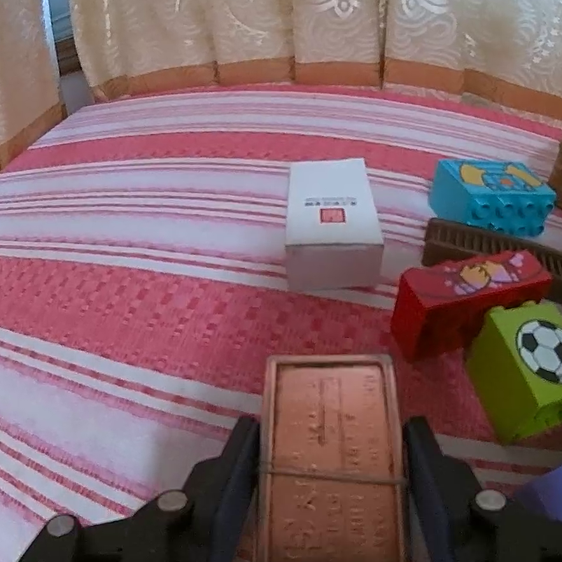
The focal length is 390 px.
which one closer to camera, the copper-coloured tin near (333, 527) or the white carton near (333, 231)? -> The copper-coloured tin.
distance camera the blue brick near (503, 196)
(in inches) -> Approximately 7.1 inches.
